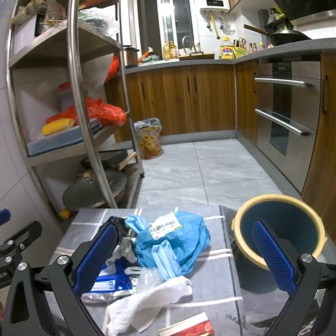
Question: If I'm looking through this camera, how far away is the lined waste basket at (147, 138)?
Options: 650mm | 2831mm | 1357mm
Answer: 1357mm

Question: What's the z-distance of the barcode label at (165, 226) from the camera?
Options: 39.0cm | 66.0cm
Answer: 39.0cm

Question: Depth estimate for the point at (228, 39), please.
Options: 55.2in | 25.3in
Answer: 55.2in

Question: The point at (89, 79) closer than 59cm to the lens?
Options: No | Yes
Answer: No

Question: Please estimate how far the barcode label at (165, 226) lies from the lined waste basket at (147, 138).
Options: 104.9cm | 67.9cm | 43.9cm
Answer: 104.9cm

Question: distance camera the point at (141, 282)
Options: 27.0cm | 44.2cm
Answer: 27.0cm

